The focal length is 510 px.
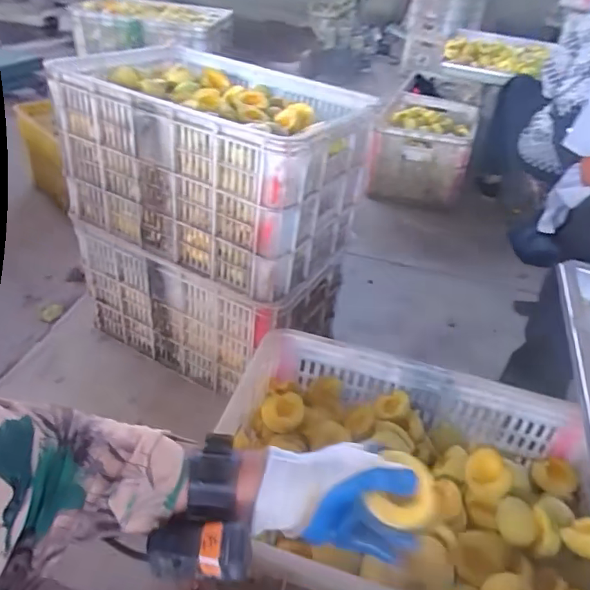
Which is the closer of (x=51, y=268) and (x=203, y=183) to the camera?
(x=203, y=183)

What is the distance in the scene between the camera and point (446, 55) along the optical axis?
2038mm

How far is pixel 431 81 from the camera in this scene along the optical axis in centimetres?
243.9

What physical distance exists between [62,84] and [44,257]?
0.742 metres

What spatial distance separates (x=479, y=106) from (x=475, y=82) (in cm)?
10.0

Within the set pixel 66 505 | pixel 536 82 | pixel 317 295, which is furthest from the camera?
pixel 536 82

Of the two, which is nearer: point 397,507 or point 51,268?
point 397,507

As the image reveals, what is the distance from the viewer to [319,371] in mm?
854

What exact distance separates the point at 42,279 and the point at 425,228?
1209 mm

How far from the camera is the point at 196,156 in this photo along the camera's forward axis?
0.791m

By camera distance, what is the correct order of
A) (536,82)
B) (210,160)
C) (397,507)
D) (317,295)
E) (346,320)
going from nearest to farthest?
(397,507) < (210,160) < (317,295) < (346,320) < (536,82)

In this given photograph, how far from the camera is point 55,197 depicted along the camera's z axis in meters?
1.728

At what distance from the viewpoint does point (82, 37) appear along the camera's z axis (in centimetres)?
172.1

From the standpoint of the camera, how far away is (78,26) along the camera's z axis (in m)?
1.647

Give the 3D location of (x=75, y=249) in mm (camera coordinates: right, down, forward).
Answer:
(-674, -139, 1555)

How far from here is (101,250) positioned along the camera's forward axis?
102.8 centimetres

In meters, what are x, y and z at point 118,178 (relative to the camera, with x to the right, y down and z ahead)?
(-0.312, -0.205, 0.895)

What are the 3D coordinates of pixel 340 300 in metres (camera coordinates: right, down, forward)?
(0.123, 0.015, 1.377)

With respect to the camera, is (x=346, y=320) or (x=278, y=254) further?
(x=346, y=320)

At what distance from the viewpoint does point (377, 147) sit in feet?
5.883

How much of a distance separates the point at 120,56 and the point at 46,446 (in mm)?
852

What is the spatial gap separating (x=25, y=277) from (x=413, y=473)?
1.286 meters

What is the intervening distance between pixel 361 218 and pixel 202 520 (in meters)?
1.531
